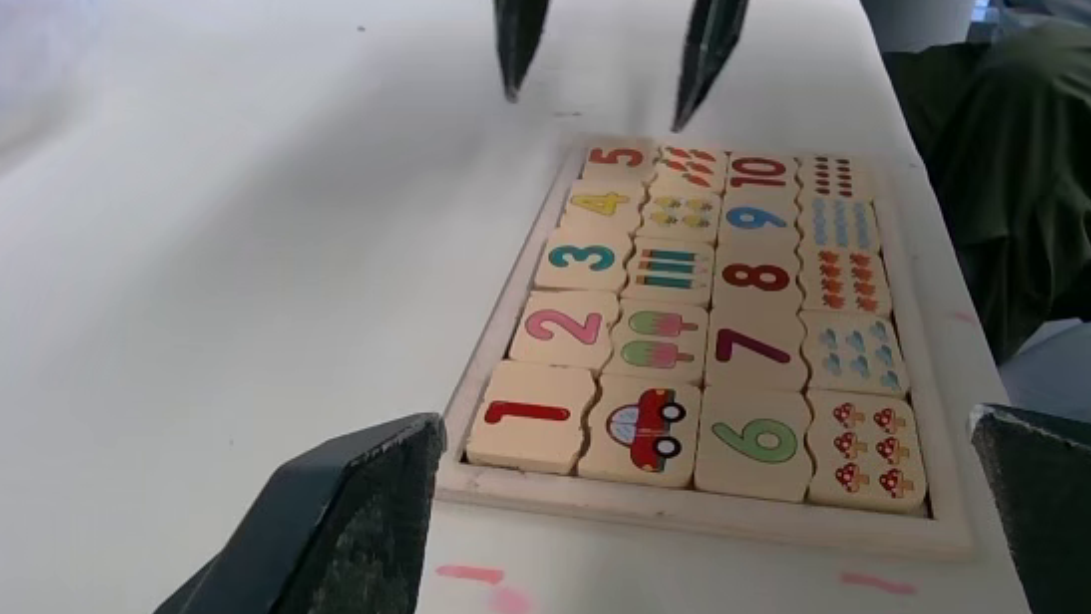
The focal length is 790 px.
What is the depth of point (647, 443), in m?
0.196
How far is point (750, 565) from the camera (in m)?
0.173
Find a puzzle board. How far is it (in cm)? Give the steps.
Location: (701, 359)
Edge pixels: (492, 312), (930, 362)
Size in pixels = sqrt((930 - 492)**2 + (362 - 312)**2) = 441 px
Actual size ~ 13.1 cm
Distance from the camera = focal length * actual size / size in pixels = 790 * 13.1 / 441 = 23.5 cm
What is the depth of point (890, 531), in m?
0.181
